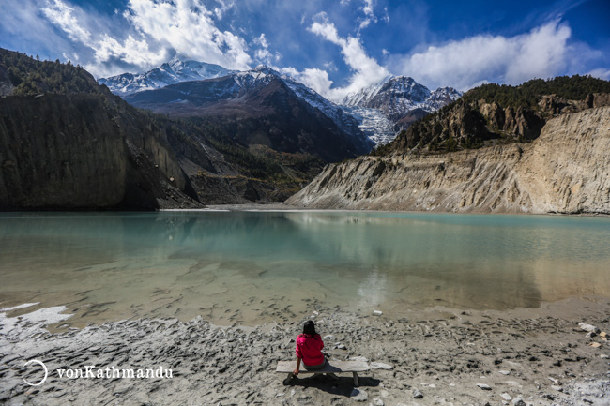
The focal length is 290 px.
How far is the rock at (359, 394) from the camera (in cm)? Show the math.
Edge pixels: (350, 395), (368, 395)
Physical span: about 28.8 cm
Apparent span = 368 - 350 = 18 px
Depth = focal length * physical span / apparent span = 290 * 28.8 / 18 = 464.0 cm
